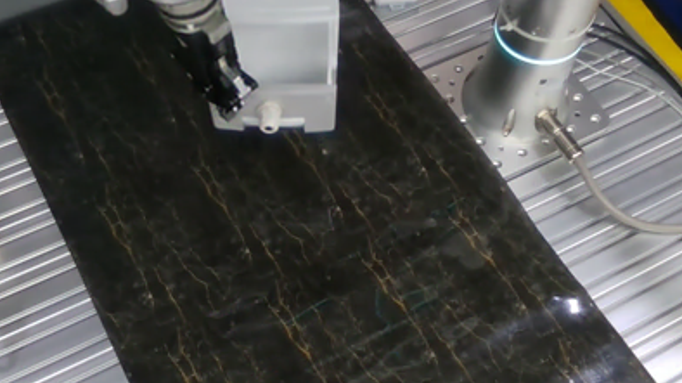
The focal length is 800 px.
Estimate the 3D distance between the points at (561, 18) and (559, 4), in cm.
2.4
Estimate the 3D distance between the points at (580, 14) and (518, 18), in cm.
7.8
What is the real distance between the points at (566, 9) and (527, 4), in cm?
5.0
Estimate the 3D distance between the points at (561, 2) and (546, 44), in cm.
7.4
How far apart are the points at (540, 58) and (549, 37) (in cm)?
4.1
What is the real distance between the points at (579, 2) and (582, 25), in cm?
5.0
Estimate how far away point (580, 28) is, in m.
1.033
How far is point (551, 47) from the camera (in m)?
1.052
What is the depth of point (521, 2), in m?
1.017
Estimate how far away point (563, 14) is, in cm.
99.9
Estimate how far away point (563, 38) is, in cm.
103.9
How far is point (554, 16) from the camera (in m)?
1.004
